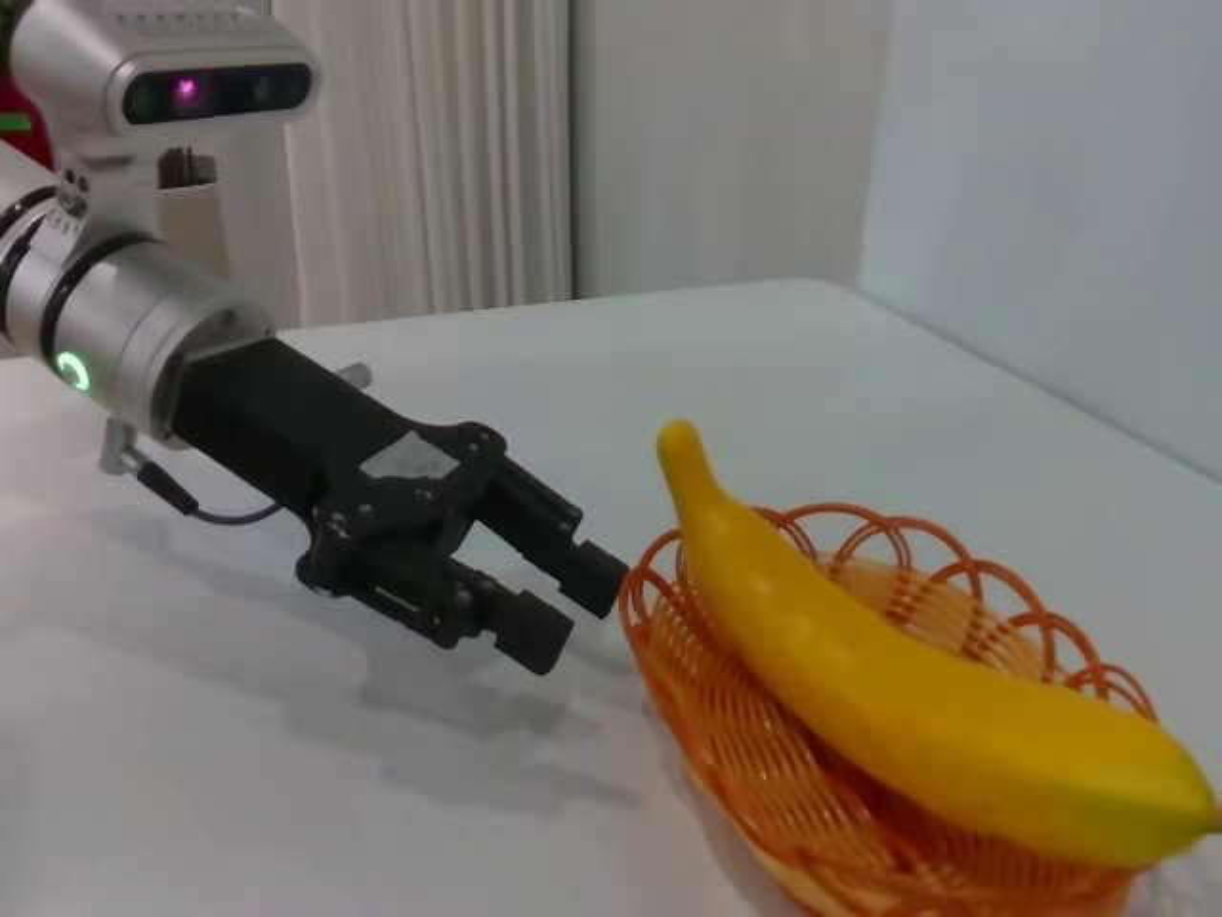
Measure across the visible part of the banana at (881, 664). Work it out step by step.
True size: about 15.8 cm
Edges: (683, 536), (1174, 853)
Size in the image = sqrt((1174 - 683)^2 + (853 - 536)^2) = 584 px
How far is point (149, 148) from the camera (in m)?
0.353
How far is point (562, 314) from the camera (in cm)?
74.7
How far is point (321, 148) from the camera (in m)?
1.856
